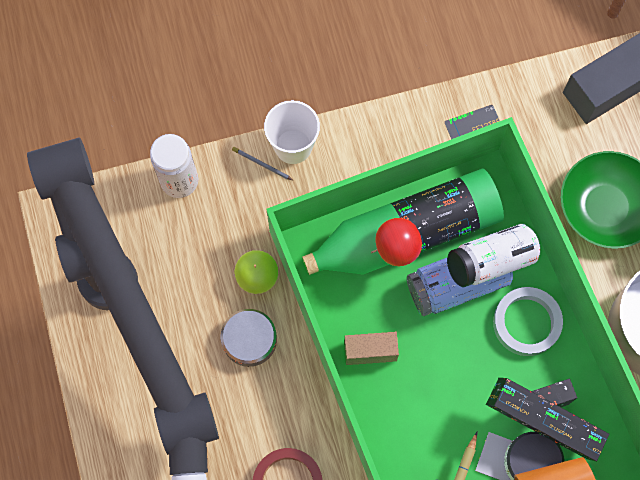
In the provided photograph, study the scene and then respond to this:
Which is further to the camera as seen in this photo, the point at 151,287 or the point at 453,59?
the point at 453,59

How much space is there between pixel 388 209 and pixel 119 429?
1.730 feet

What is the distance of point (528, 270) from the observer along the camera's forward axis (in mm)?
1931

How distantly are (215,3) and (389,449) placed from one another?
1514mm

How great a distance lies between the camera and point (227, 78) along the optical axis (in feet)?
9.74

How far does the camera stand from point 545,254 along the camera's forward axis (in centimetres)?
193.8

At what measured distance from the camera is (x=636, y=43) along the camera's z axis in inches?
77.10

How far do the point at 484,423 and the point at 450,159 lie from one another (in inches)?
16.22

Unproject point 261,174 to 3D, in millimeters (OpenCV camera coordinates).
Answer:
(-94, -105, 1980)

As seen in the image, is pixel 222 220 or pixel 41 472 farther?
pixel 41 472

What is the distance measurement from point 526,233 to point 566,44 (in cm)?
129.7

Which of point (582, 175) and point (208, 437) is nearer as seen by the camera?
point (208, 437)

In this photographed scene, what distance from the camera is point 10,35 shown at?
3.00 m

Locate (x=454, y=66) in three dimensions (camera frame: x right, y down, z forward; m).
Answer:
(0.324, -0.418, 2.974)

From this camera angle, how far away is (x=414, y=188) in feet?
6.46

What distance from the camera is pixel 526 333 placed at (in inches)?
74.96

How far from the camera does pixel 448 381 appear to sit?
1884 millimetres
